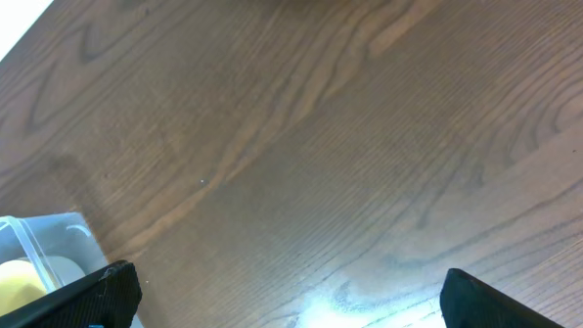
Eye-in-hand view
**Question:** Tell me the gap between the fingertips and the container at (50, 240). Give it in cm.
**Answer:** about 40.9 cm

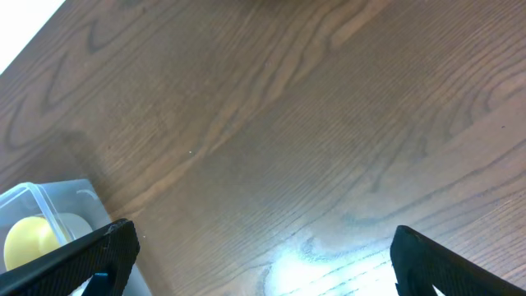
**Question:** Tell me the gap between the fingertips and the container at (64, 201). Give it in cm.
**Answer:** about 41.1 cm

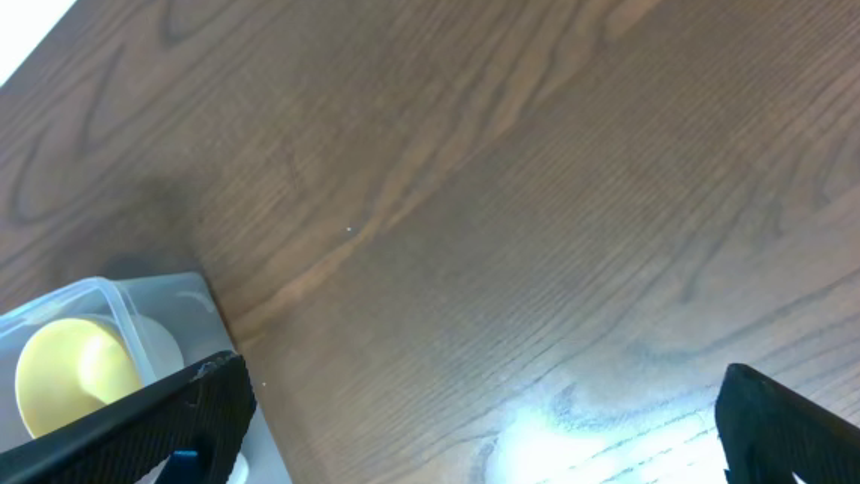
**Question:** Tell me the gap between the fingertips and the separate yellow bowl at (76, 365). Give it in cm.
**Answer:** about 44.7 cm

